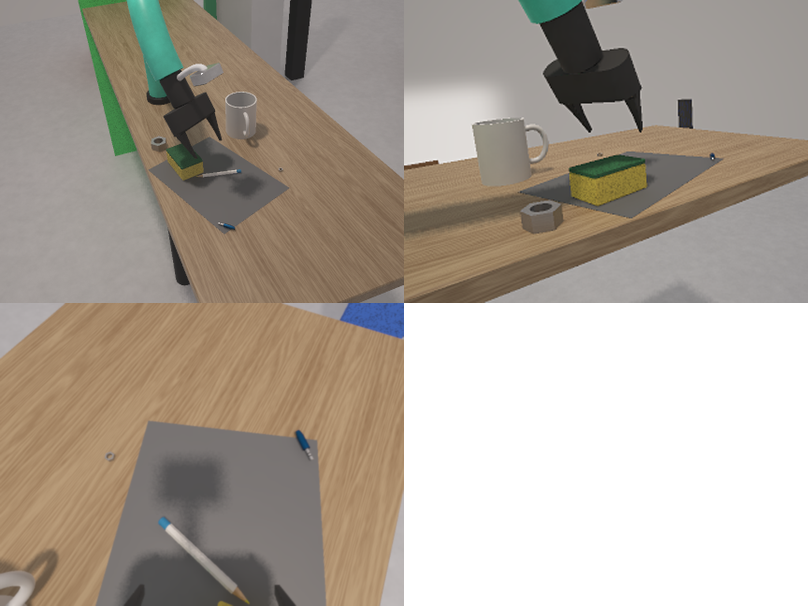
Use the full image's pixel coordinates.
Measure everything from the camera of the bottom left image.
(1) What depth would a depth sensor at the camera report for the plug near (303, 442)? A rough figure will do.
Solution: Around 27 cm
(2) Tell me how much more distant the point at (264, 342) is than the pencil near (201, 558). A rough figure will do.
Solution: Around 13 cm
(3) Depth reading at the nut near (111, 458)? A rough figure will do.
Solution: Around 28 cm
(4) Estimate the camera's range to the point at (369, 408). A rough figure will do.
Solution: Around 30 cm
